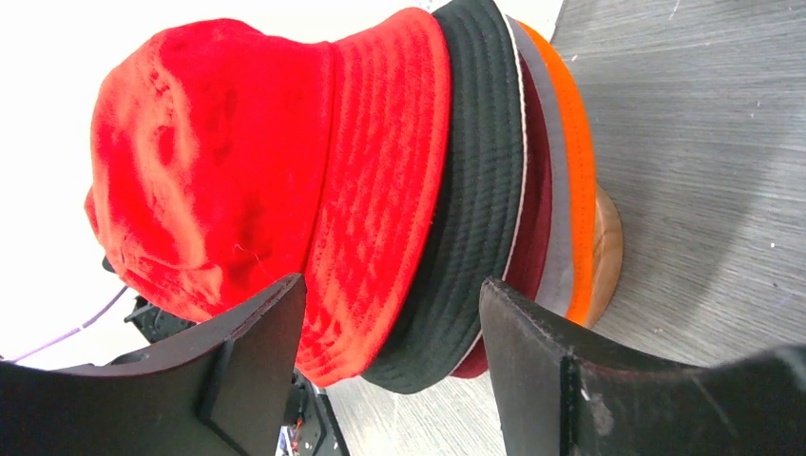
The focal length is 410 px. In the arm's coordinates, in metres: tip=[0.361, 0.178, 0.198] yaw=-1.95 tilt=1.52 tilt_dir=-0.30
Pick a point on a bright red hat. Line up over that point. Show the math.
Bright red hat: at (270, 138)
Where the gripper would land: (655, 367)
Error right in the picture: about -0.020 m
Error up in the picture: about 0.064 m
Picture right, in the arm's axes = (cos(yaw), sin(yaw)) = (cos(-1.95), sin(-1.95)) = (-0.370, -0.929)
Picture up, in the arm's axes = (-sin(yaw), cos(yaw)) = (0.929, -0.370)
Move = error right * picture right + error up * picture up = -0.020 * (-0.370, -0.929) + 0.064 * (0.929, -0.370) = (0.067, -0.005) m
Target = tip + move = (0.361, 0.178) + (0.067, -0.005) = (0.428, 0.173) m
Distance to move = sqrt(0.067^2 + (-0.005)^2) = 0.067 m
Lined up already (within 0.02 m)? 0.067 >= 0.02, so no
